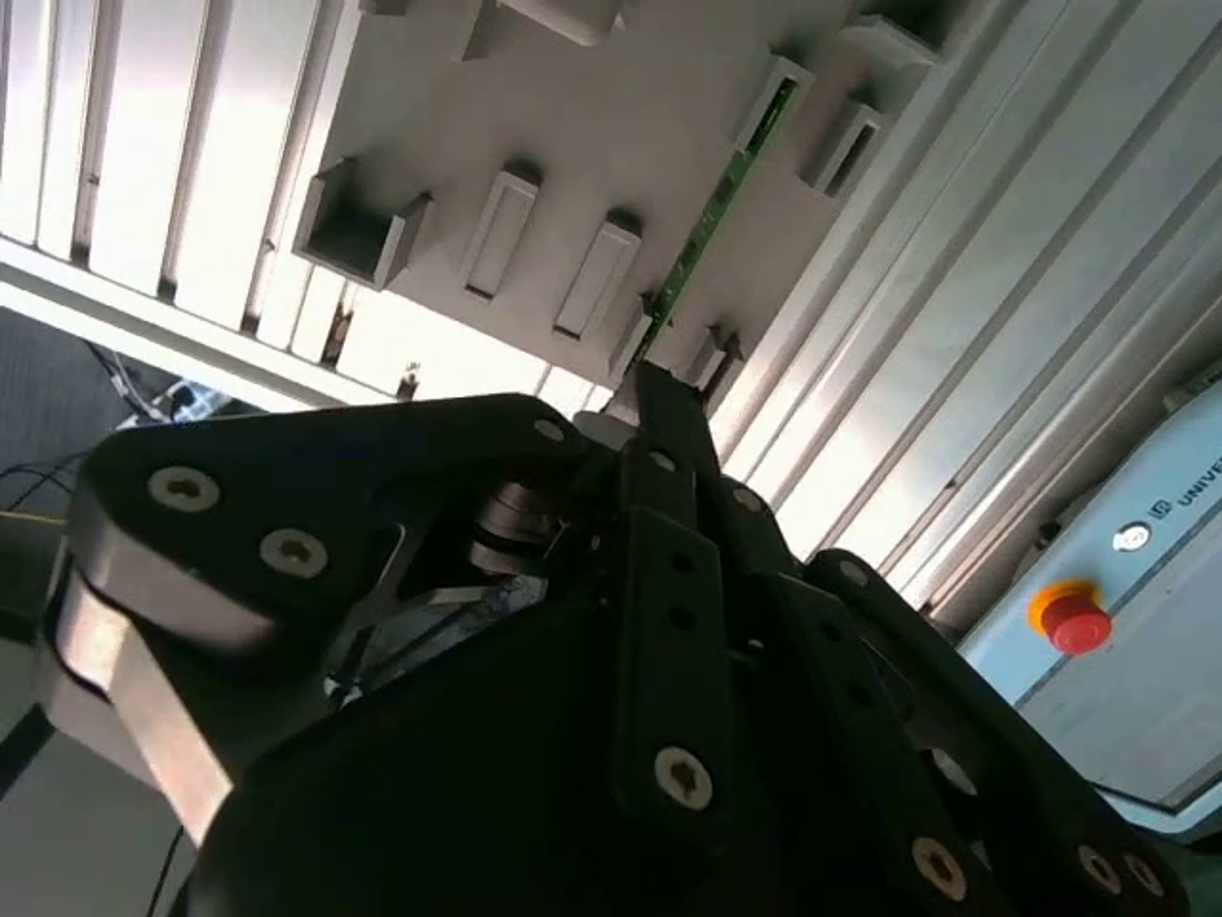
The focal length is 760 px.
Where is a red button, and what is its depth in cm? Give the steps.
Pixel: (1075, 621)
Opposite edges: (1053, 602), (1097, 647)
Size in the image = √((1097 − 1053)² + (647 − 602)²) = 63 px
True size ≈ 3.1 cm
Depth = focal length × true size / size in the image = 760 × 3.1 / 63 = 37.4 cm
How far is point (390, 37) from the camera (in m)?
0.292
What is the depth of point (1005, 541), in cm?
41.3
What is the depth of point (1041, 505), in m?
0.400
